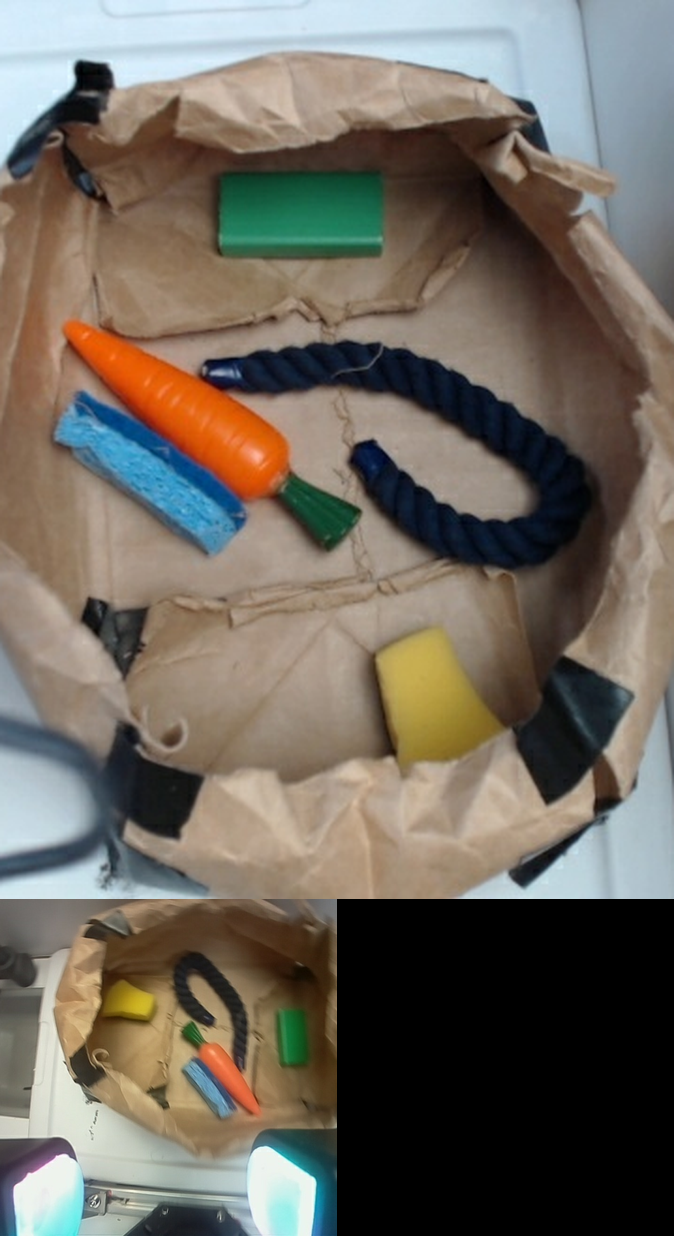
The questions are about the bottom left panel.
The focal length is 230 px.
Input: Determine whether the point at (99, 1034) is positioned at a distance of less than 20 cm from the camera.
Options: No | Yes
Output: No
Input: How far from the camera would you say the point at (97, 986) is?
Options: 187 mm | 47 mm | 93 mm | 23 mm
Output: 187 mm
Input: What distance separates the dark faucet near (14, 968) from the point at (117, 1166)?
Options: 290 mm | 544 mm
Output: 290 mm
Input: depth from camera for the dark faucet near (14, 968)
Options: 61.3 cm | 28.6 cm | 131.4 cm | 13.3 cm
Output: 28.6 cm
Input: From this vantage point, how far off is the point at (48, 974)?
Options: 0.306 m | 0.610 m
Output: 0.306 m
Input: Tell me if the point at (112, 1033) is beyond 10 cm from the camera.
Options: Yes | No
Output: Yes
